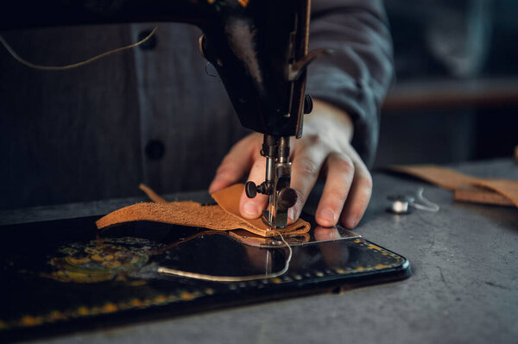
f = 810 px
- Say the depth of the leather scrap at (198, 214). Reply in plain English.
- It's about 22.2 inches away.
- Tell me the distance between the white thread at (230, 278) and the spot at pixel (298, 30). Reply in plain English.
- Roughly 6.4 inches.
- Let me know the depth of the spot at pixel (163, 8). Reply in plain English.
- 19.3 inches from the camera.
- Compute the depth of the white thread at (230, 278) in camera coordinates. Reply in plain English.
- Approximately 18.5 inches.
